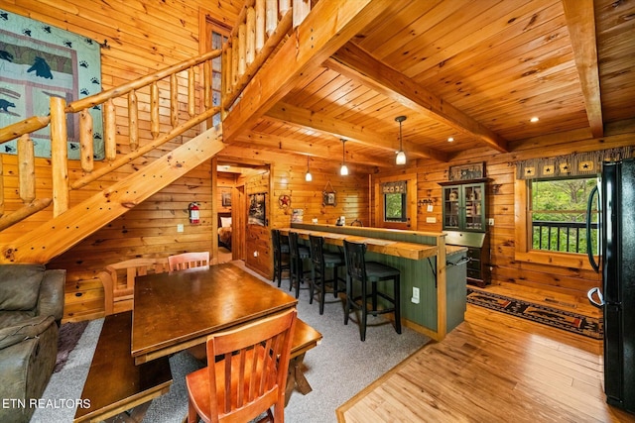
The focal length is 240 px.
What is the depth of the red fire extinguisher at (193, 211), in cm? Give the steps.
Edge pixels: (193, 202), (194, 224)
Physical size ≈ 34.2 cm
Apparent size = √((194 - 193)² + (224 - 202)²) = 22 px
Distance = focal length · physical size / apparent size = 240 · 34.2 / 22 = 373.1 cm
